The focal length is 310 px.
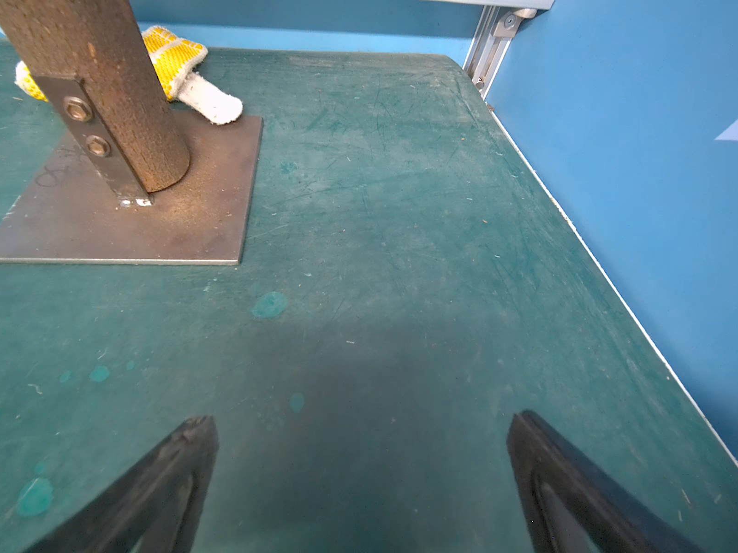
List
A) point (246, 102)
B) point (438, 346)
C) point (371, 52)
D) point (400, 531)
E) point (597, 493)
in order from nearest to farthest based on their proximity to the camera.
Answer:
point (597, 493) < point (400, 531) < point (438, 346) < point (246, 102) < point (371, 52)

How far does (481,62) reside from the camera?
0.40 metres

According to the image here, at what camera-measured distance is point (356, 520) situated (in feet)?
0.47

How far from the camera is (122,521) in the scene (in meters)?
0.06

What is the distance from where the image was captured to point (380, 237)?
232 mm

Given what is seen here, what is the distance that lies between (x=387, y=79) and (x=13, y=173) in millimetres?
349

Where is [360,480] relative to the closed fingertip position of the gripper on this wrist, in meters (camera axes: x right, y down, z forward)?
(0.000, 0.043, 0.054)

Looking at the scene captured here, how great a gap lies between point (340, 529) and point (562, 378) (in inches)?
5.89

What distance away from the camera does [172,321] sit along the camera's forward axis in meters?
0.17

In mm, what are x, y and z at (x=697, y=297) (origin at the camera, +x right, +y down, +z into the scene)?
(219, 13, 220)

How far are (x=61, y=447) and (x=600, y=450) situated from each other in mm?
268

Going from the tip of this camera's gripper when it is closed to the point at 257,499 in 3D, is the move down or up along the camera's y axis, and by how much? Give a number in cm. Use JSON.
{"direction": "down", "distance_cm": 4.5}

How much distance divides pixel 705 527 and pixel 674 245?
0.16 meters

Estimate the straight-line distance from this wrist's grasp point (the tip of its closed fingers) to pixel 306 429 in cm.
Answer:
7.0

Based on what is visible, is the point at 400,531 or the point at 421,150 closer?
the point at 400,531

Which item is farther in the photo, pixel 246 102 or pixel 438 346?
pixel 246 102

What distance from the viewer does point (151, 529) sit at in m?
0.08

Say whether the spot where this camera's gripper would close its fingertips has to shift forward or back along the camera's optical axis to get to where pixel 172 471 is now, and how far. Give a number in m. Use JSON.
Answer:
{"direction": "back", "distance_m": 0.022}

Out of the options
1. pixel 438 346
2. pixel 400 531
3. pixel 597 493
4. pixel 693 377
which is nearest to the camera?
pixel 597 493

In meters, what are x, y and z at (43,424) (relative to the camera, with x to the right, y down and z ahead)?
(-0.151, 0.064, 0.138)

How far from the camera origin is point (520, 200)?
0.28 m

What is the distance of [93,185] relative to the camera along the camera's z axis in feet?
0.68

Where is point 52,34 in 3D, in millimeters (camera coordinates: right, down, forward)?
(-137, -97, 122)

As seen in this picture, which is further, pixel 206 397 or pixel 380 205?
pixel 380 205

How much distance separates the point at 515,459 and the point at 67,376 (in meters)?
0.20

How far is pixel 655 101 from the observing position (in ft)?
0.77

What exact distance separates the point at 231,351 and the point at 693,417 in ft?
0.91
